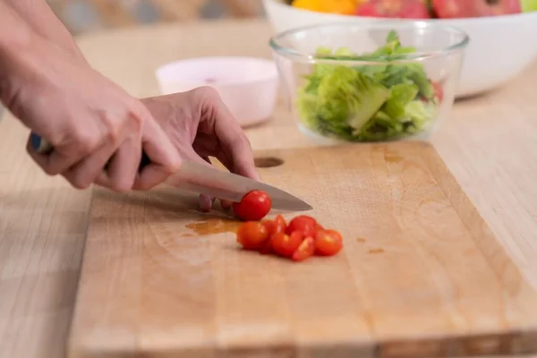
point (321, 248) distance from lens: 99.1 centimetres
depth reading for the glass bowl located at (370, 79): 121.9 centimetres
depth reading for point (22, 107): 94.0 centimetres
farther from camera (point (399, 268) vs the white bowl located at (228, 81)): The white bowl located at (228, 81)
